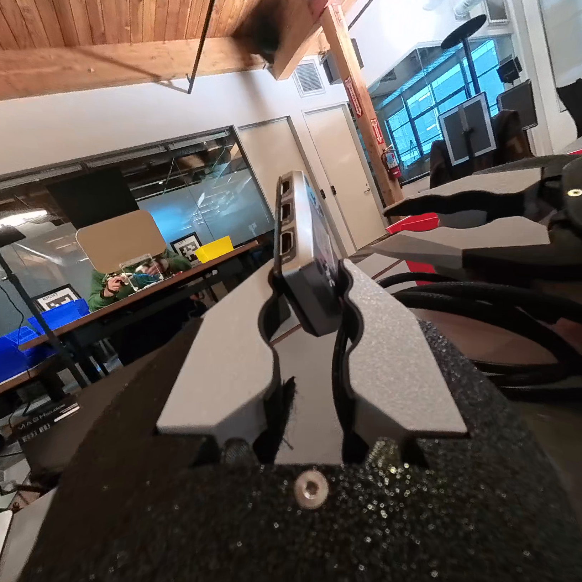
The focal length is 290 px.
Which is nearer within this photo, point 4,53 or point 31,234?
point 31,234

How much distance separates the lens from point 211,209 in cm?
395.9

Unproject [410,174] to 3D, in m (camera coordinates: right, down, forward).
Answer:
(2.107, -2.027, 4.859)

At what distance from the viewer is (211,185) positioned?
3962mm

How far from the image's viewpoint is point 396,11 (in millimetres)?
3815

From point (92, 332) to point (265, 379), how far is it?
5.517ft

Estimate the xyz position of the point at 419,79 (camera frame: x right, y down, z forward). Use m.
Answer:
(2.113, -3.466, 4.550)

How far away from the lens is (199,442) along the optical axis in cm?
6.2

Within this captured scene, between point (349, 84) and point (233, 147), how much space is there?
5.645ft

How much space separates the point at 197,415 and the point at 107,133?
4.266 meters

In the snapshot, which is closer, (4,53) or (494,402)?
(494,402)

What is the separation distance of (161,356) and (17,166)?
13.654 feet

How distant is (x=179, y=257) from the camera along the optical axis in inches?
85.00

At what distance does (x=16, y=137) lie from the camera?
3016mm

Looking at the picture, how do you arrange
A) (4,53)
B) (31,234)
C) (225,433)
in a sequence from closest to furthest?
(225,433) < (31,234) < (4,53)

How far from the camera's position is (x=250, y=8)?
11.645 ft

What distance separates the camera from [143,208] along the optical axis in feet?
11.822
